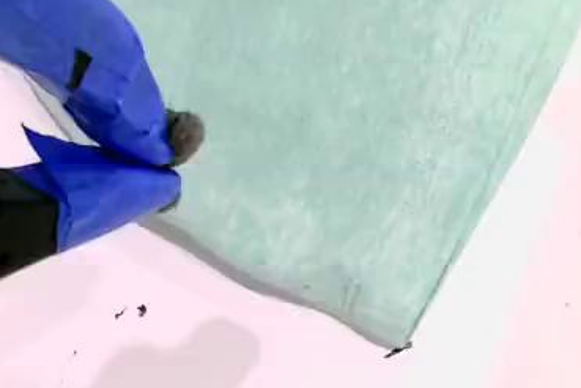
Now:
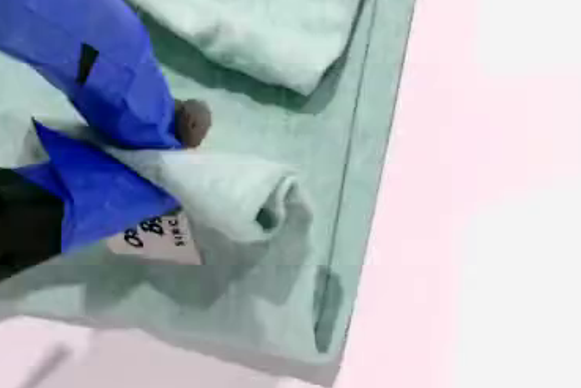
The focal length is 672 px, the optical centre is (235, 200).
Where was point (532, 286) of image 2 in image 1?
out of view
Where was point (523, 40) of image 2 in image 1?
out of view
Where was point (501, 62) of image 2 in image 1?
out of view
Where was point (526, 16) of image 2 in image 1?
out of view
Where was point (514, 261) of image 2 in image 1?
out of view
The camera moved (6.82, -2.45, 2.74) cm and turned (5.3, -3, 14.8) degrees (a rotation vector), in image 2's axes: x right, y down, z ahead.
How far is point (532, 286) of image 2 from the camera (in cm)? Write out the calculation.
Match in image 1: out of view, so can't triangulate
Depth by eye ≈ 11.0 cm
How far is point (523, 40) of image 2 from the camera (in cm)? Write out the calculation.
Match in image 1: out of view, so can't triangulate
Depth by eye ≈ 12.0 cm
